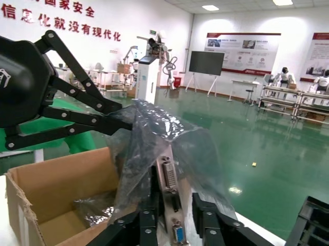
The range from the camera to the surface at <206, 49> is 7.16 metres.
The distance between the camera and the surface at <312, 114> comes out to 5.29 metres.
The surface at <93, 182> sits 0.55 metres from the camera.
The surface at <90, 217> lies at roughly 0.49 metres from the camera.
